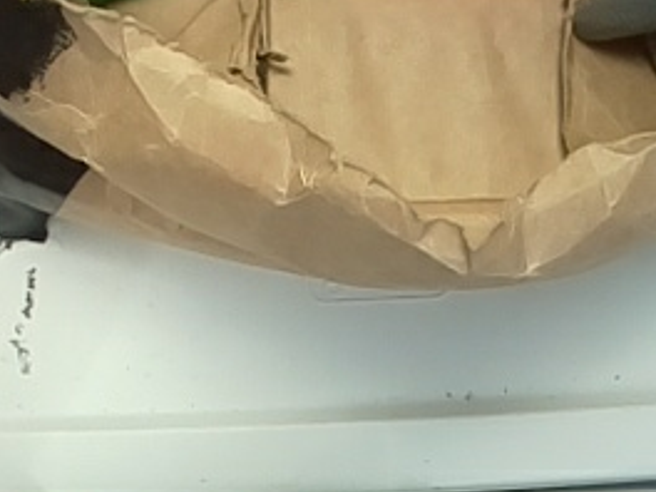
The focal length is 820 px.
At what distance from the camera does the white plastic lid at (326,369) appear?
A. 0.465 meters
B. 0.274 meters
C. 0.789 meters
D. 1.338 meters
B
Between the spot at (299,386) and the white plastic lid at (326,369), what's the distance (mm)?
11 millimeters
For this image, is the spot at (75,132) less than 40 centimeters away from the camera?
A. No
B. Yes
B
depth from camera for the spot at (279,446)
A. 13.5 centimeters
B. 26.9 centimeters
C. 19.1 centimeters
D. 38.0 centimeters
B
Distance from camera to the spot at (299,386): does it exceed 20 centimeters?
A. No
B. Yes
B
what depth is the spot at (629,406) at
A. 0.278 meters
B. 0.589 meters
A
